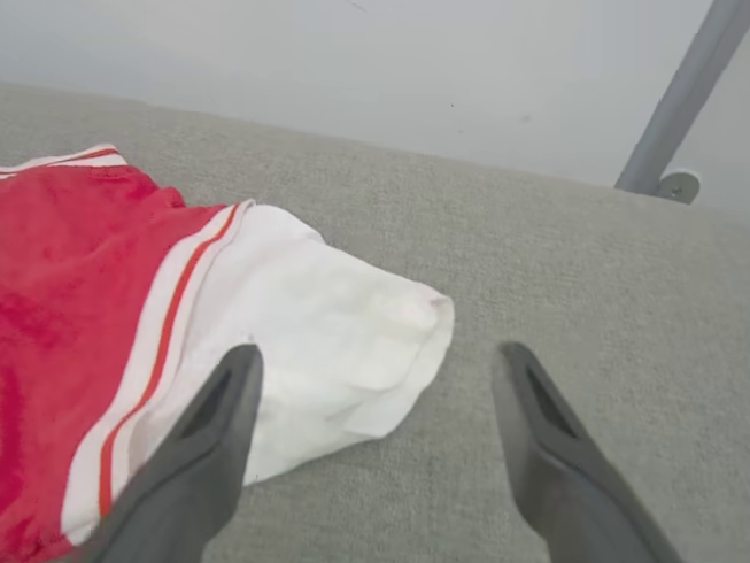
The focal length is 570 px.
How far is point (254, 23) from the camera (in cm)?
45.6
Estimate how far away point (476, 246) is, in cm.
29.4
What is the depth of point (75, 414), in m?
0.195
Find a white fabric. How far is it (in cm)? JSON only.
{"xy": [348, 328], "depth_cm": 22.5}
